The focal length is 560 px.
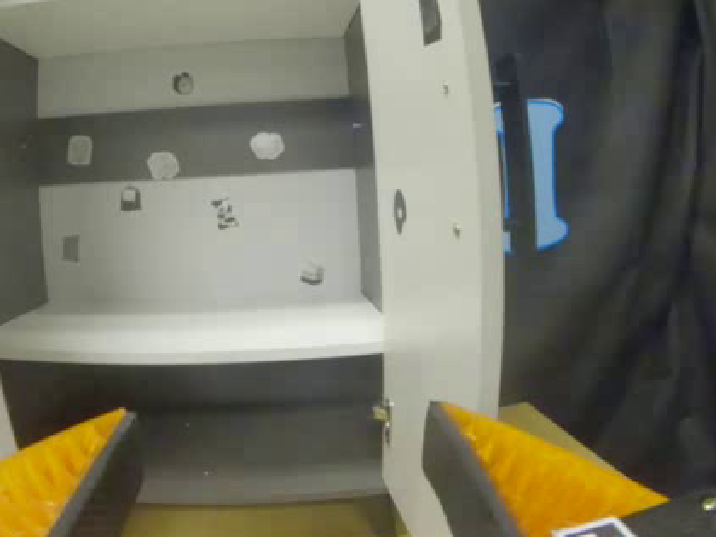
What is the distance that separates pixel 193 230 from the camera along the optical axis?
83.4 centimetres

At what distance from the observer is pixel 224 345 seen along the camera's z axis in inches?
23.77

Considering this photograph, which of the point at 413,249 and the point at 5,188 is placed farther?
the point at 5,188

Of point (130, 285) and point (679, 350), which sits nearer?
point (130, 285)

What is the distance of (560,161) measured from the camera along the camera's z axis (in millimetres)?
967

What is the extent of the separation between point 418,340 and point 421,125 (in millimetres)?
208

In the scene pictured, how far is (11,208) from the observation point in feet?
2.17

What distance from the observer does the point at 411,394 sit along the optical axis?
0.51 meters

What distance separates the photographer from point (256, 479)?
0.69m

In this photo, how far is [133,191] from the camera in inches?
31.80

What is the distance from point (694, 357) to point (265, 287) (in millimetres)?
979

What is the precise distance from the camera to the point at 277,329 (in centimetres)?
68.0

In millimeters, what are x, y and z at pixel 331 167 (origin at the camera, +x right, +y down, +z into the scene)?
(-40, -178, 843)

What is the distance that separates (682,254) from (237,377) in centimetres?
93.8

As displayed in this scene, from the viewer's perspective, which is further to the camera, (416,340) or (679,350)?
(679,350)

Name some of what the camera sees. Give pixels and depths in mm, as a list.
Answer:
- lone white shoe cabinet (178, 75): 775 mm

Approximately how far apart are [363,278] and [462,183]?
52.6 centimetres

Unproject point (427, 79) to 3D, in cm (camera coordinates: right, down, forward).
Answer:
(5.4, -15.4, 37.5)
